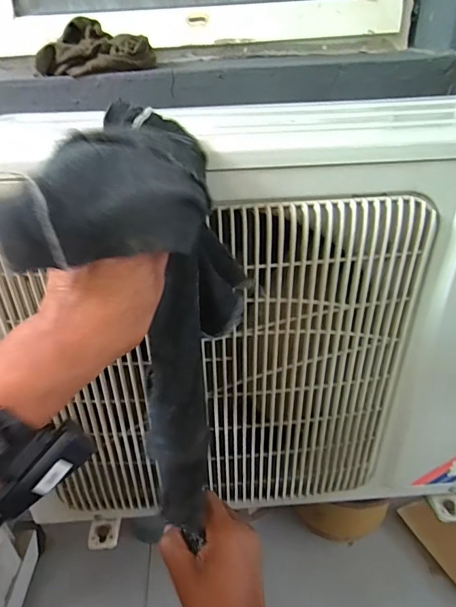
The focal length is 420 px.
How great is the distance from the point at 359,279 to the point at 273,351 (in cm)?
11.5

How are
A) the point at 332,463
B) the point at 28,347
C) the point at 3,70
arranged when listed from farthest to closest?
the point at 3,70 → the point at 332,463 → the point at 28,347

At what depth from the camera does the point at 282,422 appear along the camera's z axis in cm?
50.6

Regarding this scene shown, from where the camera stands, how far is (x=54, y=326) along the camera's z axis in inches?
10.86

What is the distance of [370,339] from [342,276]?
0.303 ft

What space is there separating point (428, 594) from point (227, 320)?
3.129 feet

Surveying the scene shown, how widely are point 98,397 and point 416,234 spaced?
37.0 cm

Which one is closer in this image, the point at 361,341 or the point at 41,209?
the point at 41,209

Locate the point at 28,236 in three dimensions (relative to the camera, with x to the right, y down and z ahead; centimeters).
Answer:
(-11.8, -4.0, 24.2)

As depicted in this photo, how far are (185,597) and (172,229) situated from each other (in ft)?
1.118

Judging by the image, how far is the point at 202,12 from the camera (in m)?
0.716

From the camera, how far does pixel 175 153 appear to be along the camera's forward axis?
30.2 cm

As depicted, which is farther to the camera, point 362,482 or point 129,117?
point 362,482

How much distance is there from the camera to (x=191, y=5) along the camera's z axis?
2.347 feet

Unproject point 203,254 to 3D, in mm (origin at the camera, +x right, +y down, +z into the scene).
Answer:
(-21, -42, 351)

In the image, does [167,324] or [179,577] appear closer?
[167,324]

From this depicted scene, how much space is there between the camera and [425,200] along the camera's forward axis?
384 mm

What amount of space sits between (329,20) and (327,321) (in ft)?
2.069

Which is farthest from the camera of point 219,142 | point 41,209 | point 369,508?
point 369,508

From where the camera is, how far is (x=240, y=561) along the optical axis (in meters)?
0.396

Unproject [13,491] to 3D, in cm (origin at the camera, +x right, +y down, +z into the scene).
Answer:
(-14.6, 12.9, 28.2)

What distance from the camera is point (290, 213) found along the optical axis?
1.225 ft

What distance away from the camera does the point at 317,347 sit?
0.446 m
